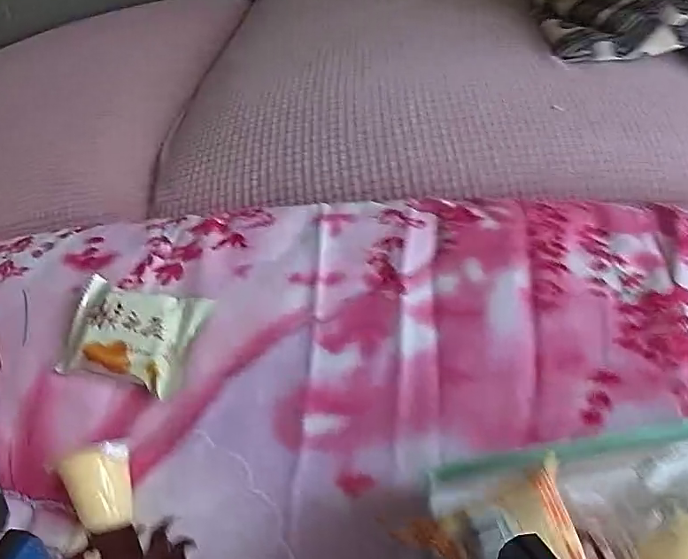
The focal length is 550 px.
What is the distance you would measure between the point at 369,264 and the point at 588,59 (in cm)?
28.7

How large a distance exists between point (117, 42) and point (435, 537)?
71.5 centimetres

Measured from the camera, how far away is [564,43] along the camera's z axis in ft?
1.349

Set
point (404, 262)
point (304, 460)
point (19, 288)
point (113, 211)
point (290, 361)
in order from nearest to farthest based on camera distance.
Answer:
point (304, 460) → point (290, 361) → point (404, 262) → point (19, 288) → point (113, 211)

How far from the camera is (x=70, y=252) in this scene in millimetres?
354

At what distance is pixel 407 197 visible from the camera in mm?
365

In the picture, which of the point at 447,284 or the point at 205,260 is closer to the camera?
the point at 447,284

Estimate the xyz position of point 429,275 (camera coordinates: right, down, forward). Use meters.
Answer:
(0.047, -0.003, 0.299)

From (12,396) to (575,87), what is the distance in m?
0.457

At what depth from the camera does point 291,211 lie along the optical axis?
35.5 cm

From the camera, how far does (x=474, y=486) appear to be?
0.640ft

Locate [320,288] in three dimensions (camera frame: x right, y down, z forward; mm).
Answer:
(-13, 5, 303)

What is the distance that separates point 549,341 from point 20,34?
941mm

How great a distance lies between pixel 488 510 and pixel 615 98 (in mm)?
357

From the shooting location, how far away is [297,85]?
44.6 centimetres

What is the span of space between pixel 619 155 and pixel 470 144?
0.111m

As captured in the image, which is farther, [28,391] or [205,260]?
[205,260]

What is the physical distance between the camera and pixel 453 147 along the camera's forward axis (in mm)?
378

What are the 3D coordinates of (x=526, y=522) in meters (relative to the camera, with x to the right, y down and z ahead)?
(0.059, 0.073, 0.152)

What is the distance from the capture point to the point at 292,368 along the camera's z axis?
0.883 feet

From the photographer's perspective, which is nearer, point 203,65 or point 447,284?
point 447,284

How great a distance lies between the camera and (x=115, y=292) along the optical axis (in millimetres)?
295

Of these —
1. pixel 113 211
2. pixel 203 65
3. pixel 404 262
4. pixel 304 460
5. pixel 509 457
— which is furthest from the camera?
pixel 203 65
